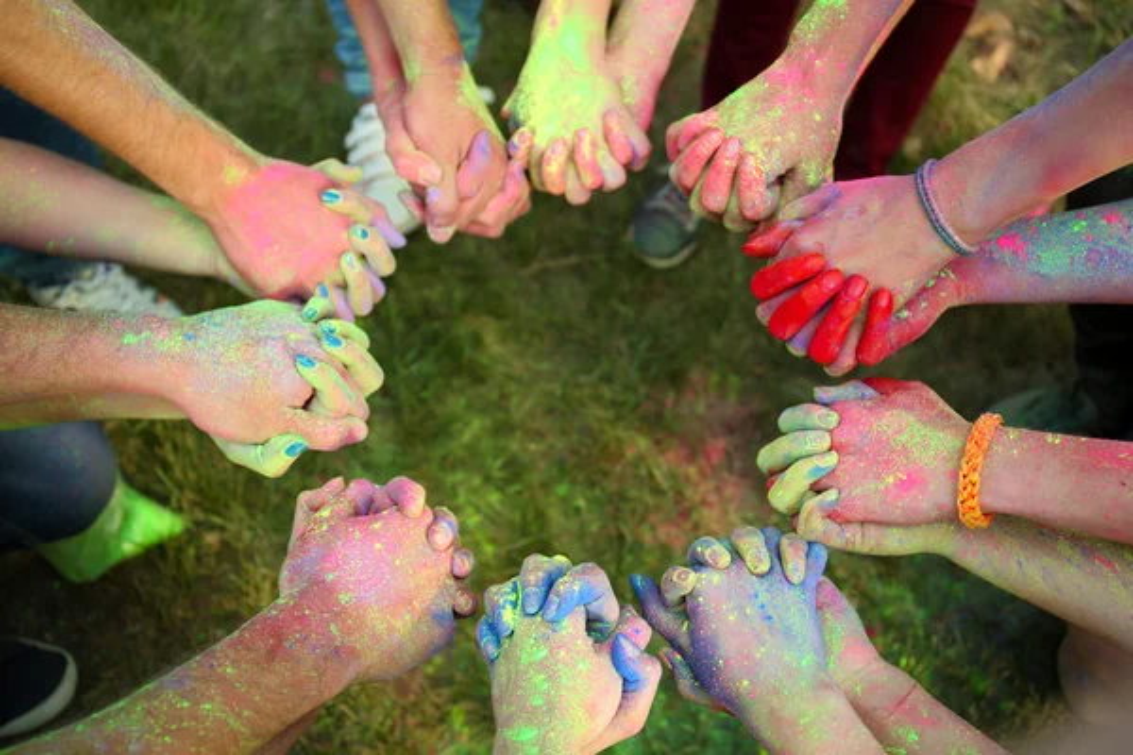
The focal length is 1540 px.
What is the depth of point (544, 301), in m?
1.92
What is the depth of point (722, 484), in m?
1.83
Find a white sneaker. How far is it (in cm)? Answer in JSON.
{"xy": [106, 293], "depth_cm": 178.1}
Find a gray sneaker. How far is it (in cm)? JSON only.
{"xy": [665, 229], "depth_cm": 188.0}
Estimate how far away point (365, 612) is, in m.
1.43
